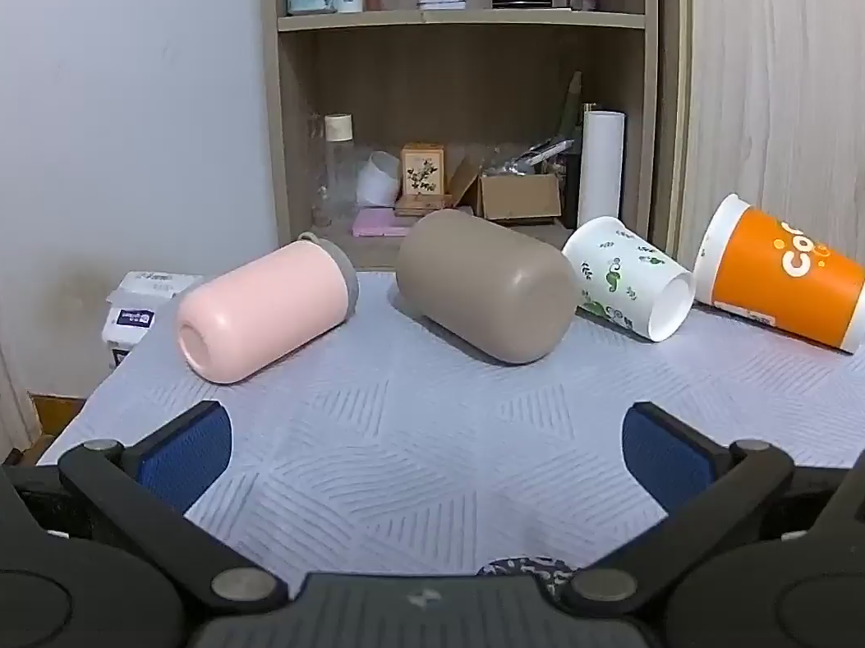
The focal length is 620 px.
Weighing the desk at (412, 439) against the orange paper cup at (786, 276) for camera distance, the nearer is the desk.
The camera depth at the taupe cup at (485, 287) is 35.0 centimeters.
The real-world distance between the taupe cup at (485, 287) and the white paper cup at (628, 278) is approximately 10.3 centimeters.
Width-wise, the white paper cup at (628, 278) comes in at 6.1 centimeters.
The real width of the pink cup at (265, 309) is roughly 6.1 centimeters.
From the lens, the white paper cup at (628, 278) is about 38.4 centimeters away.
